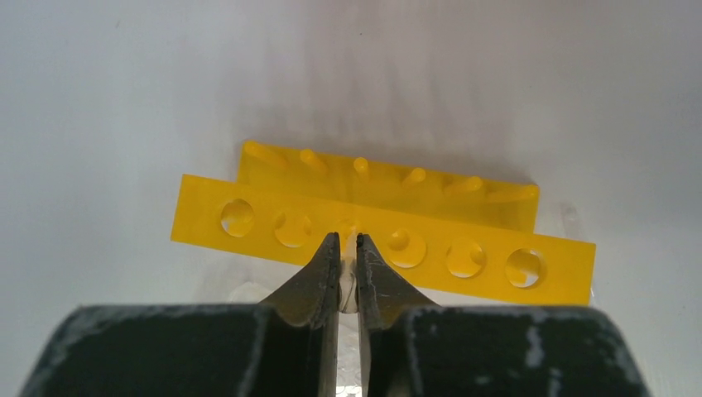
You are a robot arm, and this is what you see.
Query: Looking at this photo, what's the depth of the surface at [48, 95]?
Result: Close to 305 mm.
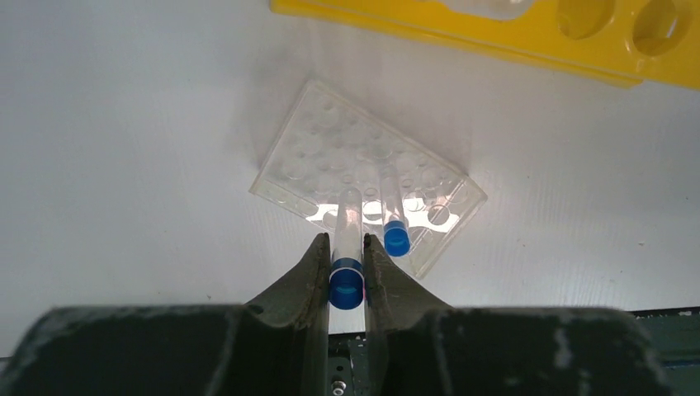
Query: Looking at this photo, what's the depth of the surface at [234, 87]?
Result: Close to 228 mm.
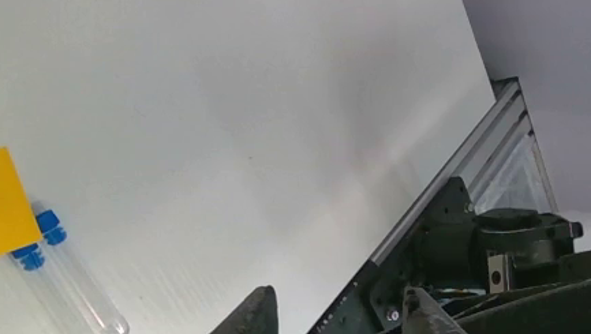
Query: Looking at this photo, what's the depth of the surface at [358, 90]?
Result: Close to 525 mm.
